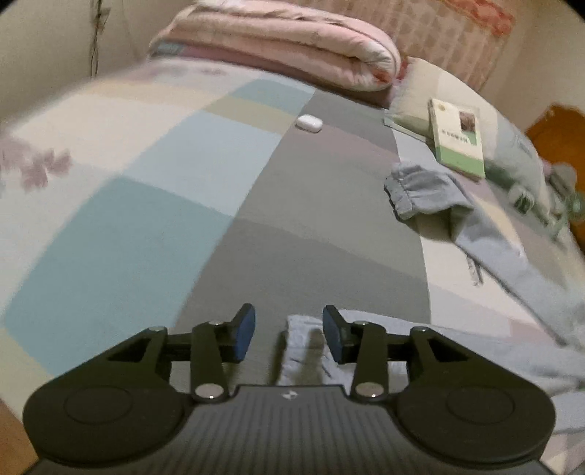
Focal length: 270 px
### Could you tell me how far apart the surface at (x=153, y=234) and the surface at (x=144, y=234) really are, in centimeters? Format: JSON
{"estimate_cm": 1.0}

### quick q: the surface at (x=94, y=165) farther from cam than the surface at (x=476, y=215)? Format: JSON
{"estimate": false}

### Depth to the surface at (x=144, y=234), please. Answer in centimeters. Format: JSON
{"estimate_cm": 24.3}

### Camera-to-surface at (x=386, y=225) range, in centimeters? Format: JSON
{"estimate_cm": 34.9}

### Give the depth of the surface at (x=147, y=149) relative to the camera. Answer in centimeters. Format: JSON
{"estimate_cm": 33.7}

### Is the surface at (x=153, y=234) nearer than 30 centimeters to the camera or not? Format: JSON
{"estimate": true}

